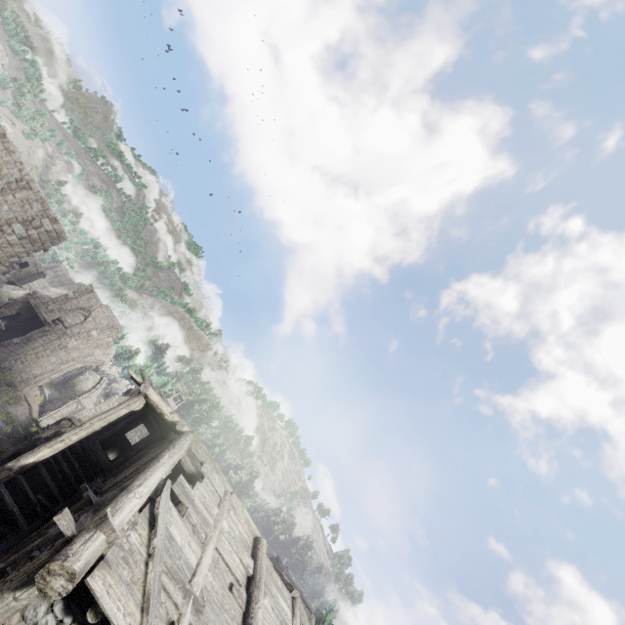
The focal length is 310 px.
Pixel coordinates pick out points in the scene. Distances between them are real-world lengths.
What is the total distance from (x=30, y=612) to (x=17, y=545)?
251 inches

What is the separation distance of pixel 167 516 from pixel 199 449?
3421 millimetres

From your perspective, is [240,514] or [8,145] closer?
[240,514]

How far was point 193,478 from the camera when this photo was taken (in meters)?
14.9

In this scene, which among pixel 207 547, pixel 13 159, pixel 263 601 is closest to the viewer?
pixel 207 547

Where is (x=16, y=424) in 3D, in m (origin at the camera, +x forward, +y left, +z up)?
(27.92, 26.48, -9.99)

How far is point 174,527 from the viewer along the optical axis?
789 centimetres

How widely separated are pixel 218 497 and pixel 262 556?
2.39 meters

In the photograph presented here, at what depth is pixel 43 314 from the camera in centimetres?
3088

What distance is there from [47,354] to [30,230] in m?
24.5

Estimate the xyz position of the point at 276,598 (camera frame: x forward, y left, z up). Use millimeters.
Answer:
(10352, 1181, -9462)

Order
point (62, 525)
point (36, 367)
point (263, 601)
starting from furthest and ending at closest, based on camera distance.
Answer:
point (36, 367)
point (263, 601)
point (62, 525)

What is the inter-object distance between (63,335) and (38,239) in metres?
22.6

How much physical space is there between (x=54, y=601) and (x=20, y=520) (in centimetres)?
705

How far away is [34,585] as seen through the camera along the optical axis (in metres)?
5.19

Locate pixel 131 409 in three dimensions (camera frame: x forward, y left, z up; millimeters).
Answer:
(10914, 6327, -3394)

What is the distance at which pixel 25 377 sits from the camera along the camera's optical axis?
108 ft

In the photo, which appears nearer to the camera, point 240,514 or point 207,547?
point 207,547

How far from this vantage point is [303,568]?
72688 mm

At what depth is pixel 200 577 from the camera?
7.56 meters

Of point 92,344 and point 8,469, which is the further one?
point 92,344

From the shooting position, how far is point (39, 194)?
16.8 m

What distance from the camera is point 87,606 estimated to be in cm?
554
